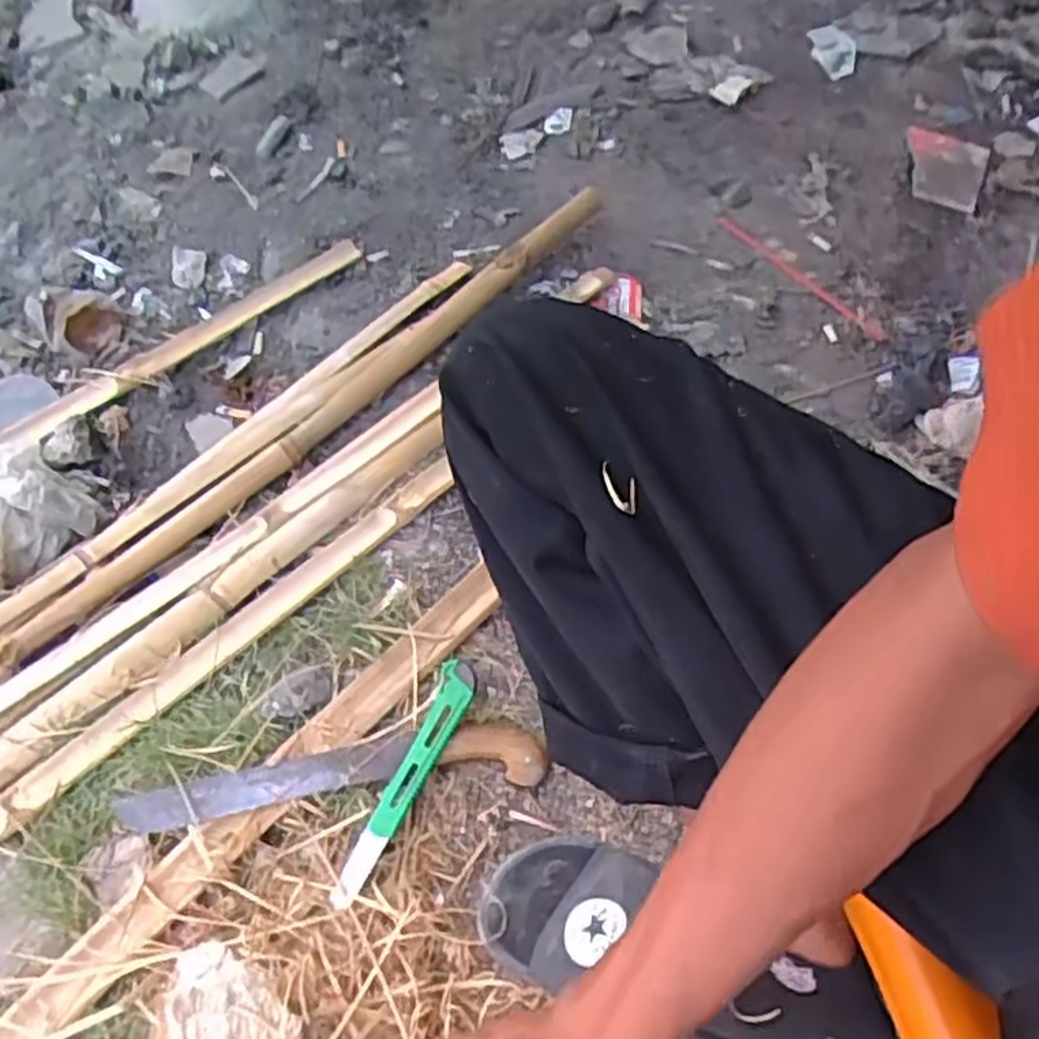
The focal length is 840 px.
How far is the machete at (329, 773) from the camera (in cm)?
64.4
